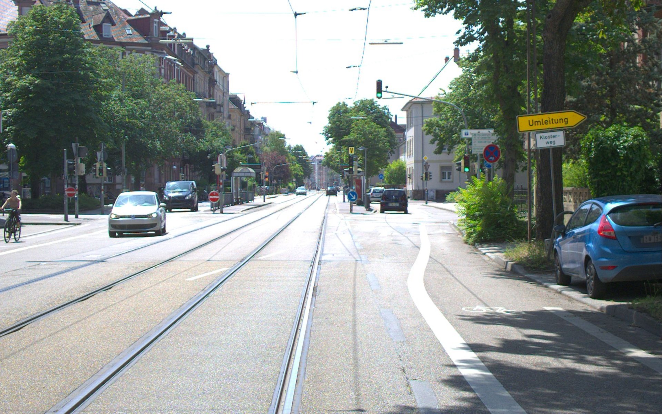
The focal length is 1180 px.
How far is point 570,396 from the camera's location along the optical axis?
8.87 metres

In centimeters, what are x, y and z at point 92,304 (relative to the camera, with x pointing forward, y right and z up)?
(1487, -298, -127)

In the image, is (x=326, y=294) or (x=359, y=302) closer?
(x=359, y=302)

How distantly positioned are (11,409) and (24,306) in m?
7.09

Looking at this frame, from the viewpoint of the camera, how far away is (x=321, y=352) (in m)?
10.7

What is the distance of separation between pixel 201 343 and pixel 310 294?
17.7ft

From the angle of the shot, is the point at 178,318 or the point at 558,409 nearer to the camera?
the point at 558,409

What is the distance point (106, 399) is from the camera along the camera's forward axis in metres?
8.26

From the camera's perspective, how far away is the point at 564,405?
8545 mm

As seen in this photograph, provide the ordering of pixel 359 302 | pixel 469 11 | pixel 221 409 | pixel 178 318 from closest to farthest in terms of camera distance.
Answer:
pixel 221 409, pixel 178 318, pixel 359 302, pixel 469 11

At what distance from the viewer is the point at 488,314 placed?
46.9 feet

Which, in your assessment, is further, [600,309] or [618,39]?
[618,39]

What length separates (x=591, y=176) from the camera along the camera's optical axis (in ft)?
138

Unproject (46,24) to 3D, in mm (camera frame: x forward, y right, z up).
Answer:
(77168, -18422, 11545)

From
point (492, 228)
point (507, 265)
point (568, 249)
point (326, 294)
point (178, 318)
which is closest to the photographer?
point (178, 318)

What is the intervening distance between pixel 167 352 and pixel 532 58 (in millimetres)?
22934

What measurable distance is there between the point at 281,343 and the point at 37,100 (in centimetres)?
6599

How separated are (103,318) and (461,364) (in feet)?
15.7

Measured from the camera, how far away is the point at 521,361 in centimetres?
1052

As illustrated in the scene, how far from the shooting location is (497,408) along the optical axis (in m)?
8.21

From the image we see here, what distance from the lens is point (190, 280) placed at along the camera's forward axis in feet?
61.6

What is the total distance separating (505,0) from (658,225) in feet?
52.7

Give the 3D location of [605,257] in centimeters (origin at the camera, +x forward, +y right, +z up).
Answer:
(1685, 394, -77)
